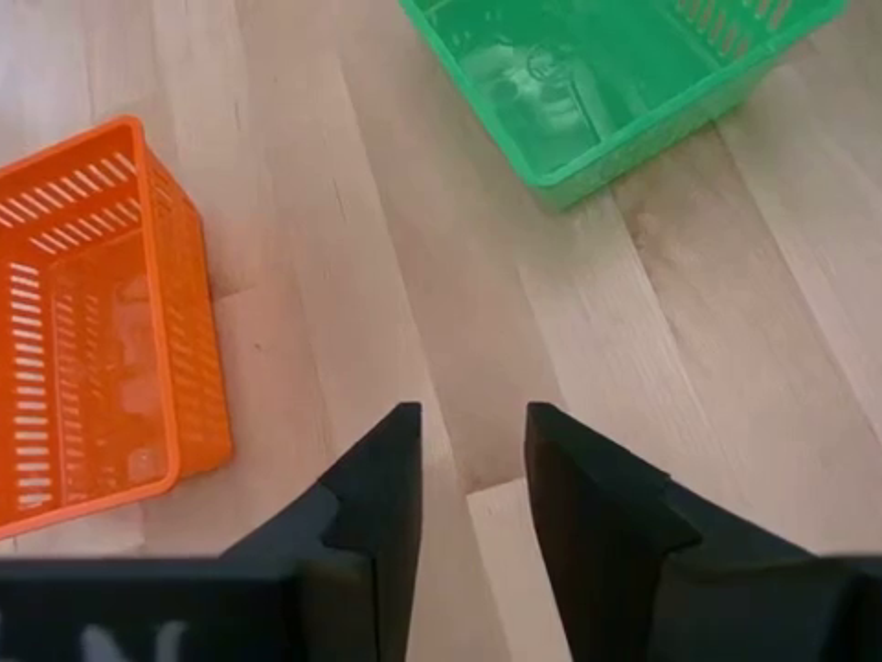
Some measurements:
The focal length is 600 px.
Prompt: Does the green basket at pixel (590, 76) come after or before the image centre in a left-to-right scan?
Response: after

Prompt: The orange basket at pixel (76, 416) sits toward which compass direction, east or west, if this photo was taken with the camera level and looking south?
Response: east

